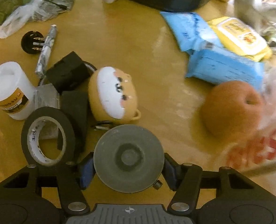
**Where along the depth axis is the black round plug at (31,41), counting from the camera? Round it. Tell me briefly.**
23 cm.

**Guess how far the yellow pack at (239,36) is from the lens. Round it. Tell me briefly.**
Its depth is about 26 cm.

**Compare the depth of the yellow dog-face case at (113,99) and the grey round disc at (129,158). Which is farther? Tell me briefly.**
I think the yellow dog-face case.

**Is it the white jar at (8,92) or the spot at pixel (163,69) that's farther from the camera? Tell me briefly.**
the spot at pixel (163,69)

